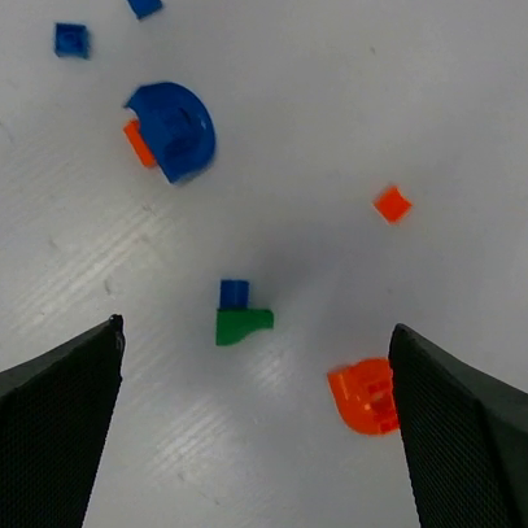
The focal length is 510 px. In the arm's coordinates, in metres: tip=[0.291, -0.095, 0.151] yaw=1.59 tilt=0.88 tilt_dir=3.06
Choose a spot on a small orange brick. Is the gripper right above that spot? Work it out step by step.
Small orange brick: pixel (389, 203)
Spot straight below the gripper: (237, 301)
Gap right in the image: about 0.089 m
Gap up in the image: about 0.057 m
Image right, in the arm's axes = (cos(yaw), sin(yaw)) = (cos(1.59), sin(1.59)) = (-0.019, 1.000)
Image up, in the arm's axes = (-sin(yaw), cos(yaw)) = (-1.000, -0.019)
Move = gap right * image right + gap up * image up = 0.089 * (-0.019, 1.000) + 0.057 * (-1.000, -0.019) = (-0.059, 0.088) m
New position = tip + move = (0.291, -0.095) + (-0.059, 0.088) = (0.232, -0.007) m
Distance to move = sqrt((-0.059)^2 + 0.088^2) = 0.106 m
Lined up (within 0.02 m)? 0.106 >= 0.02, so no
